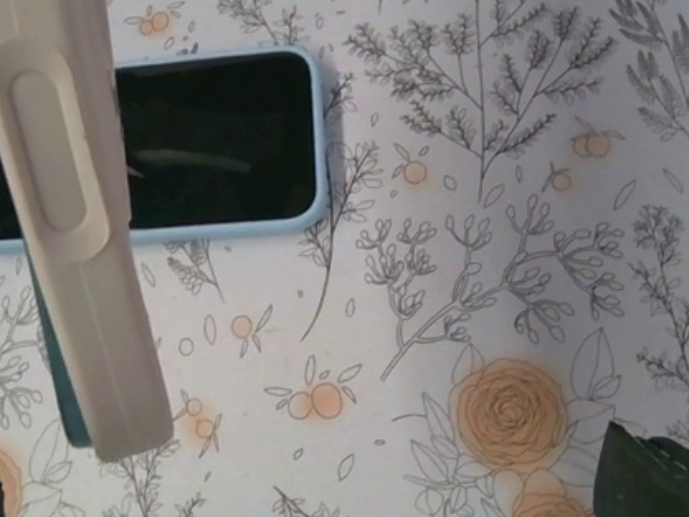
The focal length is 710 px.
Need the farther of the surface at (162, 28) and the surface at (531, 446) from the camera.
surface at (162, 28)
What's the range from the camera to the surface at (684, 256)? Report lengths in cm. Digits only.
26.5
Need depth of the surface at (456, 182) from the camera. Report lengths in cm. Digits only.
27.7
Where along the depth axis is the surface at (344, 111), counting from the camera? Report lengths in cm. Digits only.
28.6
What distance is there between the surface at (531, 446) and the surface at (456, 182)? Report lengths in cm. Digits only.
10.0
